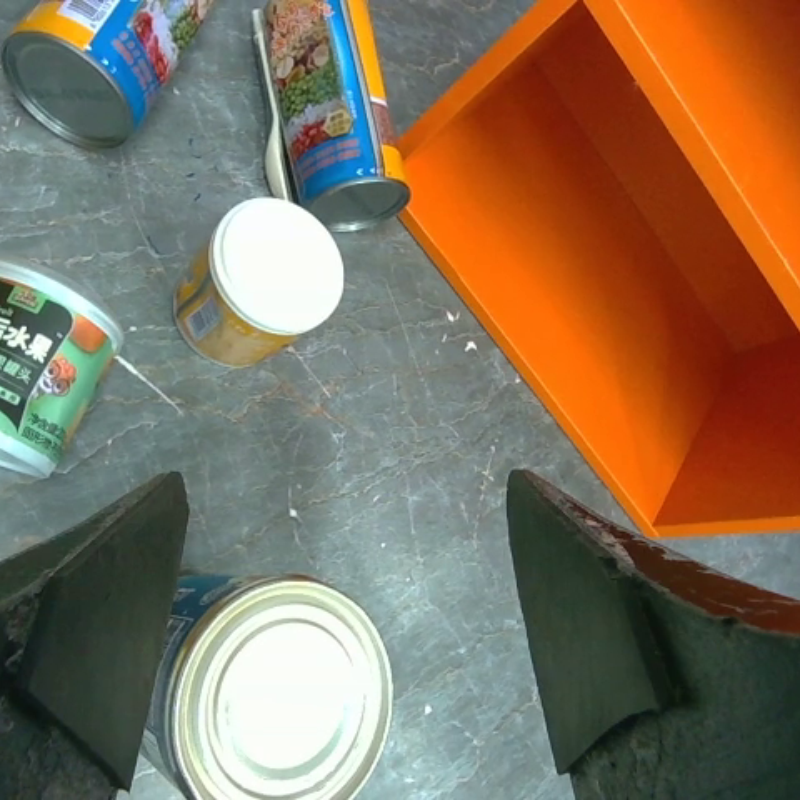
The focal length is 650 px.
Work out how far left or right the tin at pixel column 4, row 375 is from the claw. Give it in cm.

12.7 cm to the left.

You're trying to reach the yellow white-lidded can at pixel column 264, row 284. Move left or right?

Left.

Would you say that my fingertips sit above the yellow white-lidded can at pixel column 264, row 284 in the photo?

No.

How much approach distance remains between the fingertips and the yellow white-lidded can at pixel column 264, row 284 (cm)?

15.0 cm.

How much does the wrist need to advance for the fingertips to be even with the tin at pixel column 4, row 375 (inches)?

3.2 in.

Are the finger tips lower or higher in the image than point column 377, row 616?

Higher.

